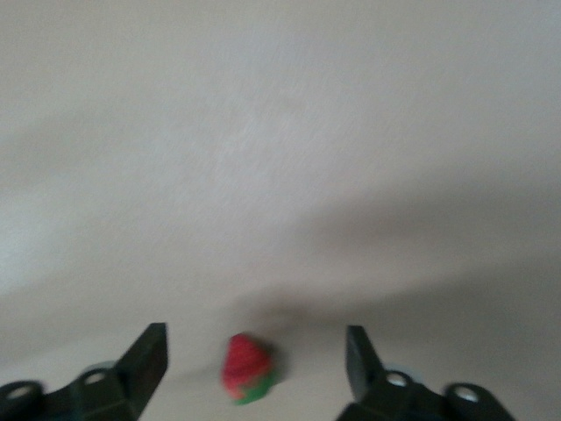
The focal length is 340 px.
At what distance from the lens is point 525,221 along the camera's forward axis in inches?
7.34

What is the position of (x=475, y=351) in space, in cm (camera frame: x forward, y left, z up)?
(19.8, -11.3, -8.2)

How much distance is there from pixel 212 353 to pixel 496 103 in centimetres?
23.0

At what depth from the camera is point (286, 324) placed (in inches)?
8.56

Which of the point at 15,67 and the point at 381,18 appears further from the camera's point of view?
the point at 15,67

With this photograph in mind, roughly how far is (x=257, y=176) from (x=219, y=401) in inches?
6.13

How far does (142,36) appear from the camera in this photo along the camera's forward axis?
217mm

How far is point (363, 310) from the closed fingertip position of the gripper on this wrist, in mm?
74

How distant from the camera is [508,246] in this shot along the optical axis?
18.9cm

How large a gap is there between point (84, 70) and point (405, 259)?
0.24 metres

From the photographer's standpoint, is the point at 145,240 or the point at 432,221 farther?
the point at 145,240

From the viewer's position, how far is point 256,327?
0.22m

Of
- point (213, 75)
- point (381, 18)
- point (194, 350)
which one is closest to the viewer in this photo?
point (381, 18)

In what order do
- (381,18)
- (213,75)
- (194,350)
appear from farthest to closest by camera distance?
(194,350)
(213,75)
(381,18)

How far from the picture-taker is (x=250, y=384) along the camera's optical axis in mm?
205

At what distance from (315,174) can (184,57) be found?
11.1 centimetres

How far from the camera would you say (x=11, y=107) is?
0.24 metres

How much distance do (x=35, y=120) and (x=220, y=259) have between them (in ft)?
0.54

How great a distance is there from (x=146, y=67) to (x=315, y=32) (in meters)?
0.11

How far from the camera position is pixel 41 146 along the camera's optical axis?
0.24 m

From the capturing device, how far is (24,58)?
0.23 meters

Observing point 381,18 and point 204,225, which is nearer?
point 381,18

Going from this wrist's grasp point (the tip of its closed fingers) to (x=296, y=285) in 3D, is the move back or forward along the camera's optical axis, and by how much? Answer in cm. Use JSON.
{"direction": "forward", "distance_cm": 5.0}

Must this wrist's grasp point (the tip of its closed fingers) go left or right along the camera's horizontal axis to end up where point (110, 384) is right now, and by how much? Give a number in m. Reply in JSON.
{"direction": "left", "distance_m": 0.043}

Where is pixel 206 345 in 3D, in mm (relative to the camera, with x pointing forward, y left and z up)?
(229, 52, -90)

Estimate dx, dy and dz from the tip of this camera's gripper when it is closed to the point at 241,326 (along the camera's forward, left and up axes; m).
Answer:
(0.059, 0.016, -0.016)

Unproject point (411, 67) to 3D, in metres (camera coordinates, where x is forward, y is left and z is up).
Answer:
(0.189, -0.072, 0.081)
